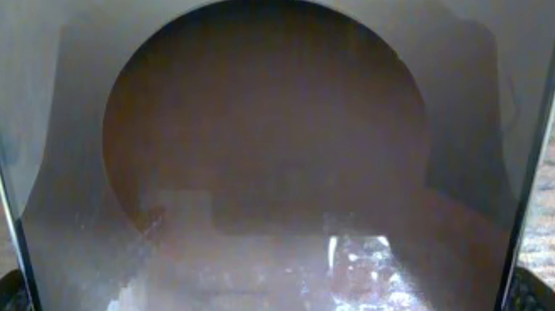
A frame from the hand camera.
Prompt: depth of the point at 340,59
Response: 7.7 cm

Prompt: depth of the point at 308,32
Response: 7.5 cm

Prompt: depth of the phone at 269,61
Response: 7.7 cm

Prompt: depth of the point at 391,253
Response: 9.2 cm

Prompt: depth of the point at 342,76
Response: 7.8 cm

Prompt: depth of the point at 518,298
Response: 8.9 cm

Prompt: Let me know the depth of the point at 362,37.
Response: 7.6 cm

